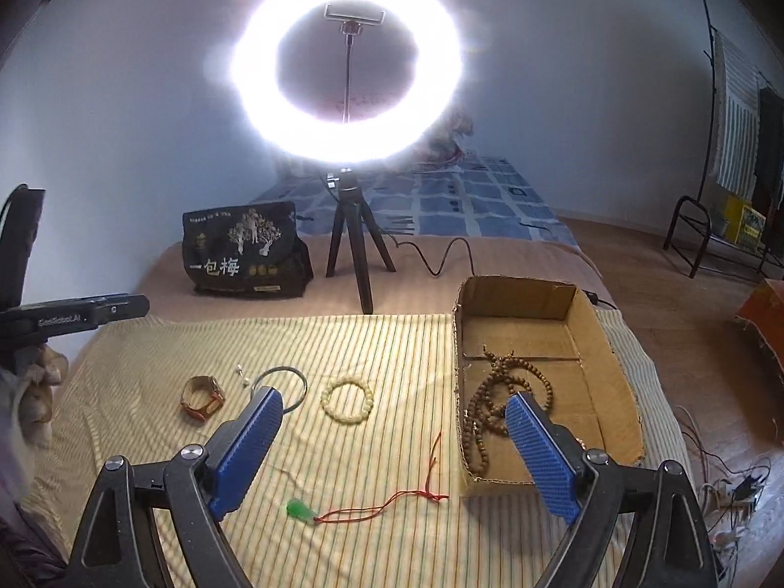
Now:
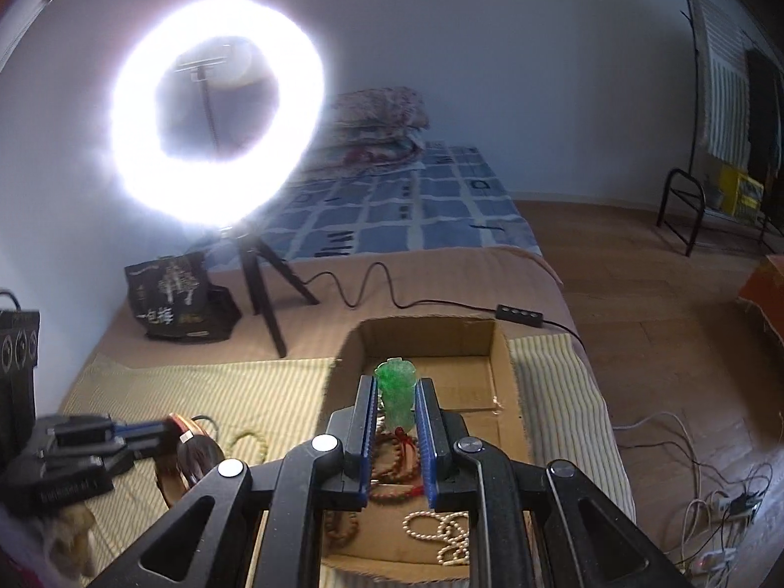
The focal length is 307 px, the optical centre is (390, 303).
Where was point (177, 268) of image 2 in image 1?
[256, 216]
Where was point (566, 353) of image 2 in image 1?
[620, 324]
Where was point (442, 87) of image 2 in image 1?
[479, 100]
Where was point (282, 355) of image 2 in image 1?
[369, 311]
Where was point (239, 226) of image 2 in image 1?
[347, 178]
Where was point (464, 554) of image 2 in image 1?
hidden
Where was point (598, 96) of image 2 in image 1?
[620, 123]
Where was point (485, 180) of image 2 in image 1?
[521, 188]
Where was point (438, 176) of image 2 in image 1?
[477, 180]
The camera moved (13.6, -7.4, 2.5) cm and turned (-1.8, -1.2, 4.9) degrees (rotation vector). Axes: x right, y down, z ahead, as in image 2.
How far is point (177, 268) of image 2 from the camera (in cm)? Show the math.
Same point in image 1: (256, 216)
Lens distortion: too large to triangulate
Depth by eye ≈ 40.7 cm
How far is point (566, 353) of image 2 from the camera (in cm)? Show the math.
Same point in image 1: (620, 324)
Lens distortion: too large to triangulate
Depth by eye ≈ 34.6 cm
